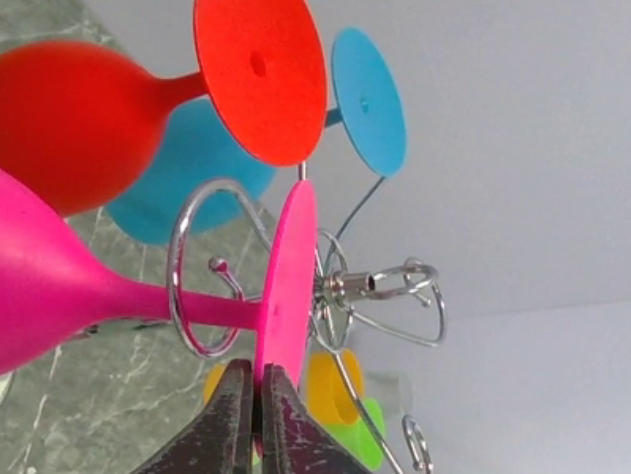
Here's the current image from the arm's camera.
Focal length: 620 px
Query: Point (522, 338) and point (555, 138): which is further from the camera?
Result: point (522, 338)
Query: Please estimate how far point (462, 65) lies from point (68, 103). (in centimetres) Spell it out.
Result: fifty centimetres
Query: For this image, determine the depth of point (479, 367). (in centimetres) Spell it out.
Result: one hundred two centimetres
